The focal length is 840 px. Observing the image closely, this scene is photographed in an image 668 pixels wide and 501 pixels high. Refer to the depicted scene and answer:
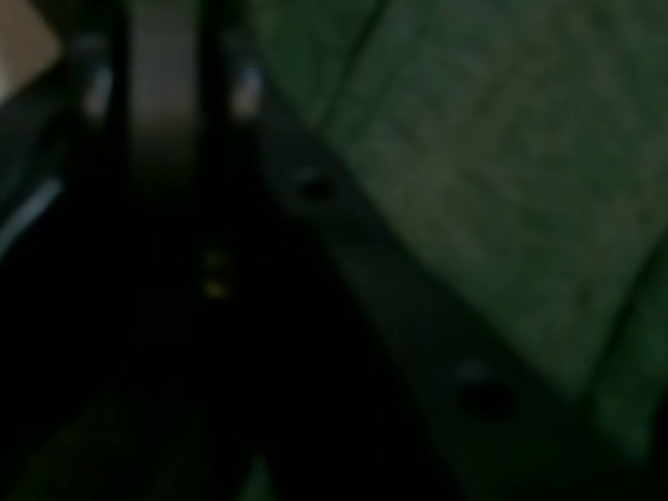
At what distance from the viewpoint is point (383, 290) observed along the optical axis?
77 mm

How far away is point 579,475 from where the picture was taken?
0.064m

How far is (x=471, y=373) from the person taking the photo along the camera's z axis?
2.77 inches

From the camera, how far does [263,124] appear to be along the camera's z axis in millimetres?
96

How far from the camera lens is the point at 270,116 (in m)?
0.097

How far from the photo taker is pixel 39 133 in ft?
0.293
